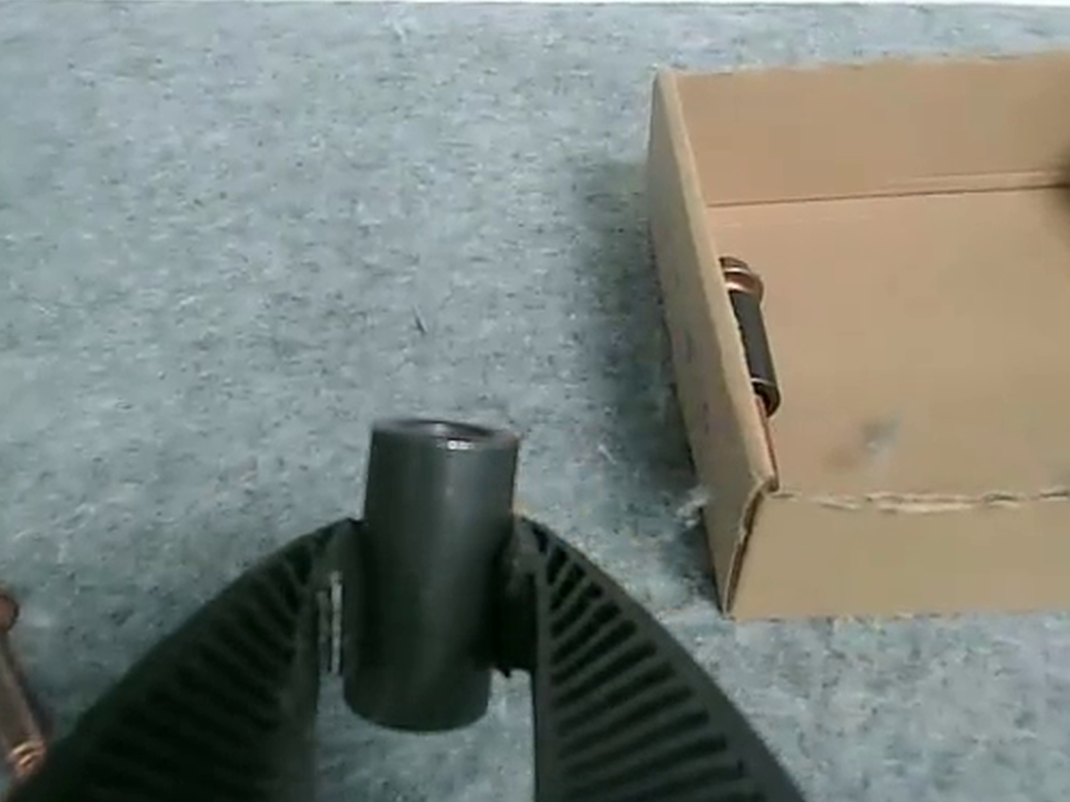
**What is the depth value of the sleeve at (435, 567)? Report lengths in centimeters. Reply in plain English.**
The sleeve at (435, 567) appears at a camera distance of 11.4cm.

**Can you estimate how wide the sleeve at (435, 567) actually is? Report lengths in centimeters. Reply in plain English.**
The span of the sleeve at (435, 567) from edge to edge is 1.8cm.

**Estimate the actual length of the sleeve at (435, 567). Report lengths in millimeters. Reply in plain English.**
The estimate for the length of the sleeve at (435, 567) is 37mm.

